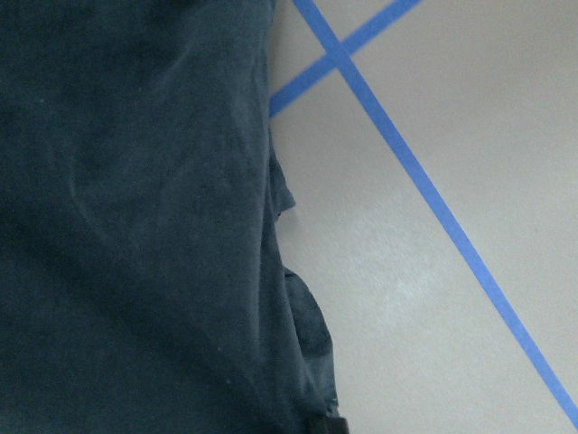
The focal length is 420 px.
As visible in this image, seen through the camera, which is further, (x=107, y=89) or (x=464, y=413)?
(x=464, y=413)

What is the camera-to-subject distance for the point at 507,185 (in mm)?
277

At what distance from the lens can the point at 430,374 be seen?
10.93 inches

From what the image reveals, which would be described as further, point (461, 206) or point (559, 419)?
point (559, 419)

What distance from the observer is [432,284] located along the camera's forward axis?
271 mm

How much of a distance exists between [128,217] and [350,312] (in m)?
0.144

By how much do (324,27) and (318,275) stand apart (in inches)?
5.62

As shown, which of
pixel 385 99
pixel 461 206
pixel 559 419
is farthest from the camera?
pixel 559 419

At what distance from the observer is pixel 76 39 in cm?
19.1

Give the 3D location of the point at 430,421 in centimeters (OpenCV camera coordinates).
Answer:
(9.5, 13.9, 28.1)

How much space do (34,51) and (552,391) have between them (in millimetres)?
388

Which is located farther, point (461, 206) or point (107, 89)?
point (461, 206)

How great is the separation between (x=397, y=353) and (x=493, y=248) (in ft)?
0.312

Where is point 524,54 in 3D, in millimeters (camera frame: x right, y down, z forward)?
(152, -104, 270)

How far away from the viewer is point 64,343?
169mm

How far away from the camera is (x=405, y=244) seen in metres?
0.263

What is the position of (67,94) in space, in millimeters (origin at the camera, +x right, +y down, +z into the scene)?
(-102, -55, 190)

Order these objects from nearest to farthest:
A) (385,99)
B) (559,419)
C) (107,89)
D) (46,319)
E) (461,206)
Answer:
(46,319) → (107,89) → (385,99) → (461,206) → (559,419)

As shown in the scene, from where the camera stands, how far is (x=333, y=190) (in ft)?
0.812

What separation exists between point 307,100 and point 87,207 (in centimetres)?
12.9

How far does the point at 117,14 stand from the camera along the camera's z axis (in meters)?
0.194

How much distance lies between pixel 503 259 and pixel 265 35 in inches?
8.29

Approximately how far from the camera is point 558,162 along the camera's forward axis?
28.6 centimetres
